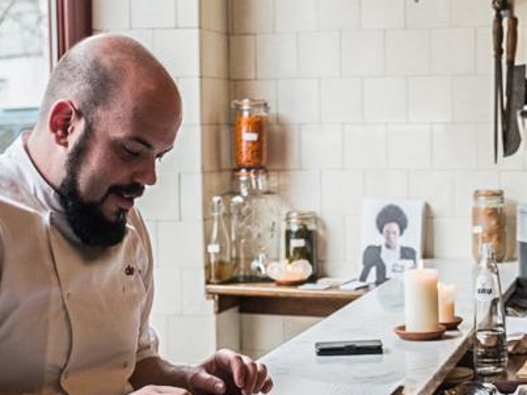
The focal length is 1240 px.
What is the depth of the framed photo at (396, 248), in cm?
424.6
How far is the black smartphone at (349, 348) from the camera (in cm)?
261.9
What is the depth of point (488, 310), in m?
2.604
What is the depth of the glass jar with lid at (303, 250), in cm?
430.5
